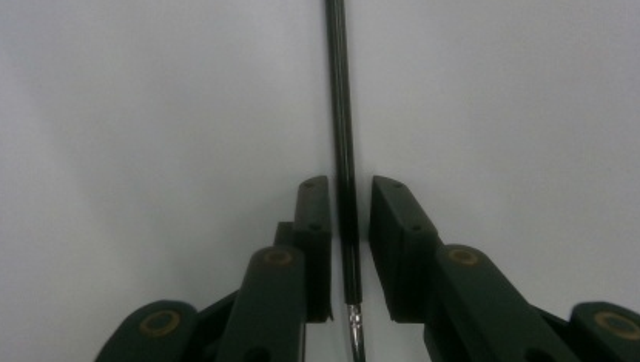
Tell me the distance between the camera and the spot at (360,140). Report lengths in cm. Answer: 11.5 cm
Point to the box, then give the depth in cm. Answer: not in the image
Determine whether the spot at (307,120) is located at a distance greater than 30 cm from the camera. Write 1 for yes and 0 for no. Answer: 0
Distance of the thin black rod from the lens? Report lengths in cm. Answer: 11.1 cm
